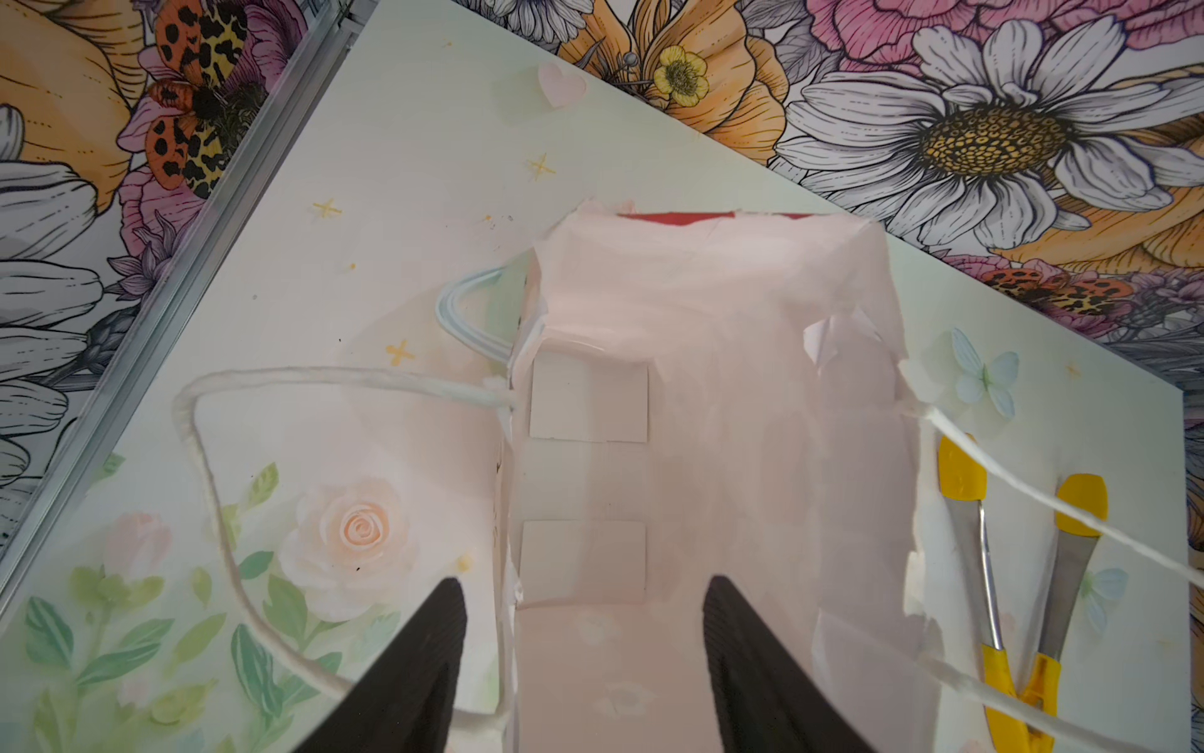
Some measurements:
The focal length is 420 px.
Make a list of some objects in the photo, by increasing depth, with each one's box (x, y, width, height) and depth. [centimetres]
yellow spatula: [938, 437, 92, 316]; 44.5 cm
yellow spatula: [1022, 474, 86, 279]; 47.9 cm

